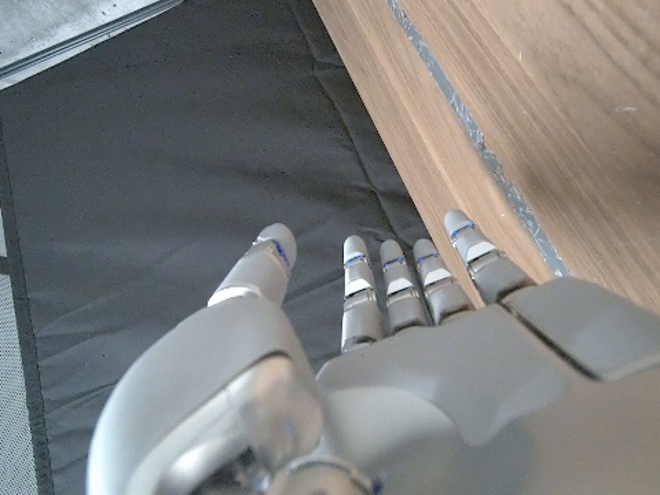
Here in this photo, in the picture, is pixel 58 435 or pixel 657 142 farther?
pixel 58 435

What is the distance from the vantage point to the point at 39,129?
0.784 m

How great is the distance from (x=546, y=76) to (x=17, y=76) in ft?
3.847

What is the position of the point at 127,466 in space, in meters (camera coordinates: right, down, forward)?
(-0.030, 0.030, 0.047)

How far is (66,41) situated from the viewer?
2.694ft

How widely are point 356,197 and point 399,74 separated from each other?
227mm

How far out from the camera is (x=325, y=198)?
561 mm

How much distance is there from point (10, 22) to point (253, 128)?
0.686m

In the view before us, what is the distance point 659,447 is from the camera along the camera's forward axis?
0.040 meters

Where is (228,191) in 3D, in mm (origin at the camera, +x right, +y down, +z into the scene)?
(-193, -99, 617)

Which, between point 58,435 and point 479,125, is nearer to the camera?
point 479,125

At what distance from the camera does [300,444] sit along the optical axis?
5.1 cm

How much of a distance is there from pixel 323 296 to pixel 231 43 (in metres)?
0.546

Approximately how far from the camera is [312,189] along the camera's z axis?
0.572m

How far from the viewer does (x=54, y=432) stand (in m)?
0.616

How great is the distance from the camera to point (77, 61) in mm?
798

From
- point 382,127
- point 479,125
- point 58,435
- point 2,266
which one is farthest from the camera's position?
point 2,266

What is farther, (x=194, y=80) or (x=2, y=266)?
(x=2, y=266)

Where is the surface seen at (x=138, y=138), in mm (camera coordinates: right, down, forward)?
(-408, -215, 702)

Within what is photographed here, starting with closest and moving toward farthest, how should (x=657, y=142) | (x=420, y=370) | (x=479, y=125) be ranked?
(x=420, y=370), (x=657, y=142), (x=479, y=125)

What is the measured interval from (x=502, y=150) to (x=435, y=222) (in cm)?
22.2

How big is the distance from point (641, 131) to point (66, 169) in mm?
949

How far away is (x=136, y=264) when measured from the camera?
0.640 m
